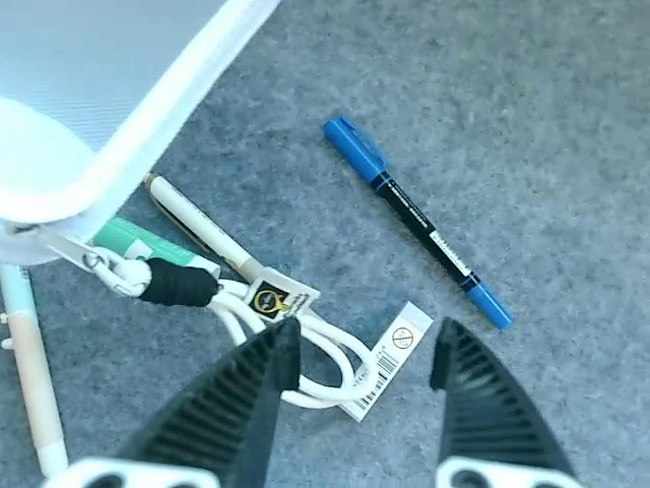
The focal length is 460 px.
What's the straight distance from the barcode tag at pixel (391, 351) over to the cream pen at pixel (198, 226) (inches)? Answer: About 4.5 in, straight-line.
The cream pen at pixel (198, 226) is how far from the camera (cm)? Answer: Somewhere near 23.4 cm.
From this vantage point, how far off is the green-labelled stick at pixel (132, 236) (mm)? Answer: Estimated at 224 mm.
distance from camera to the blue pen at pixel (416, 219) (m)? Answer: I'd say 0.238 m.
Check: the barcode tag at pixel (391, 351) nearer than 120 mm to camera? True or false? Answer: False
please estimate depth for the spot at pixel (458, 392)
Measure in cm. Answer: Estimated at 9.7 cm.
